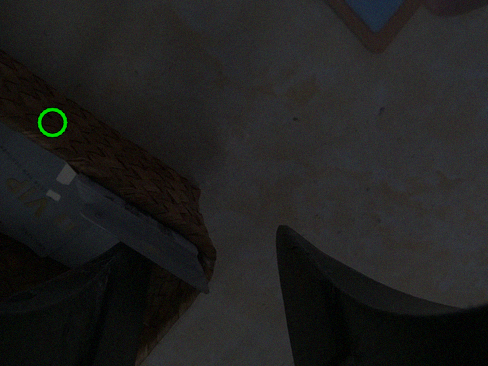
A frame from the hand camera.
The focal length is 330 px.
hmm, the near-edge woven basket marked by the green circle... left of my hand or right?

left

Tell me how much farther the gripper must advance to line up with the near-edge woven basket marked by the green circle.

approximately 2.3 cm

